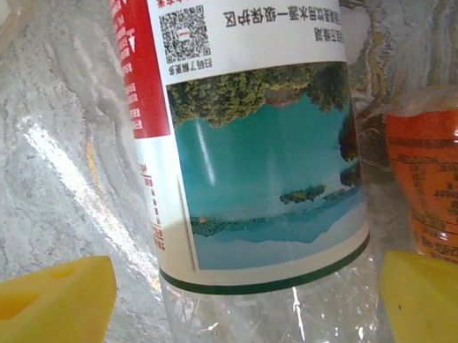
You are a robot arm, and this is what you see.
### When adding a border on one side to centre the crumpled orange-labelled plastic bottle at column 454, row 183, which side is left without a border, right or left? Format: JSON
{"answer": "left"}

### If the camera turned away from the crumpled orange-labelled plastic bottle at column 454, row 183 by mistake, from which edge of the view would the crumpled orange-labelled plastic bottle at column 454, row 183 leave, left or right? Format: JSON
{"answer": "right"}

